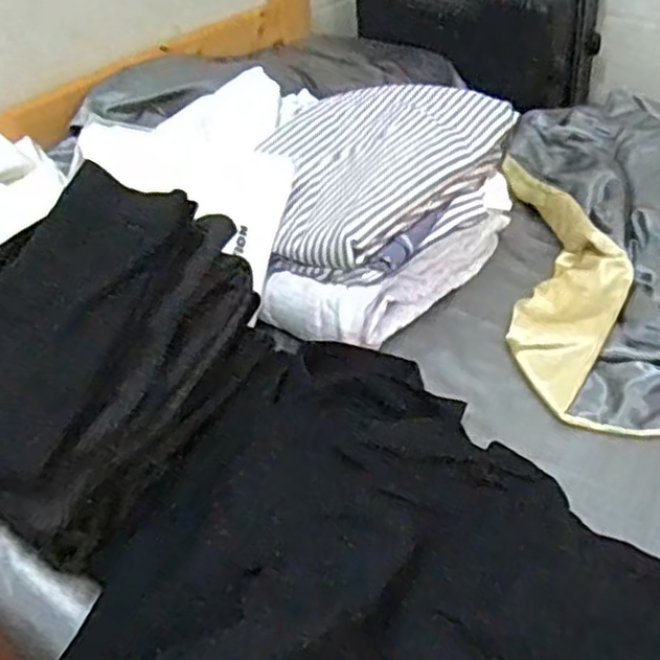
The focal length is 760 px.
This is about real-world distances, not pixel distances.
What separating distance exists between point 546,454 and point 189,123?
0.693 meters

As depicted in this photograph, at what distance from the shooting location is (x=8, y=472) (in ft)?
2.188

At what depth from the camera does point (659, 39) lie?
1.576 meters

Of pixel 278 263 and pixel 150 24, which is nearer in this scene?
pixel 278 263

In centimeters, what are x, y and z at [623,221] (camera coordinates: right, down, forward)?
(40.3, -15.0, 103.6)

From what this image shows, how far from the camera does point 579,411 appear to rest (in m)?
0.831

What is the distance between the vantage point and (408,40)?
1.558 meters

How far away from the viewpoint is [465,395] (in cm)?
84.6

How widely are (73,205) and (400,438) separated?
0.403 m

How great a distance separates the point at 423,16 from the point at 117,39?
0.631 metres

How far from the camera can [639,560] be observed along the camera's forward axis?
686mm

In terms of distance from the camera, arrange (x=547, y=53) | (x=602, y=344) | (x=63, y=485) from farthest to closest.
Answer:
(x=547, y=53) → (x=602, y=344) → (x=63, y=485)

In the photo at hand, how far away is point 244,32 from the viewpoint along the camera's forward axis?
158.9 cm

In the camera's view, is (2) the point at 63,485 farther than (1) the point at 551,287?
No

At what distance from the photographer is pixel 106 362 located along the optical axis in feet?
2.277

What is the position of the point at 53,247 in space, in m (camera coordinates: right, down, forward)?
(-0.271, -0.082, 0.745)

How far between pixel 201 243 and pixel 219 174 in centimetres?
27.4

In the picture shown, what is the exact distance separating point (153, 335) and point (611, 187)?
28.53 inches

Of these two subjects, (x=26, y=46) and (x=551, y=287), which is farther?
(x=26, y=46)

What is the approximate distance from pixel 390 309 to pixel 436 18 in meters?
0.862

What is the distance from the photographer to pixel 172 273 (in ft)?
2.441

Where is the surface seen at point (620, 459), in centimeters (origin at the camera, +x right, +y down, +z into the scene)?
(29.8, 13.2, 78.7)

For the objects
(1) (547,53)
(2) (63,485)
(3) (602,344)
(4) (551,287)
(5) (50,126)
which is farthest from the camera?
(1) (547,53)
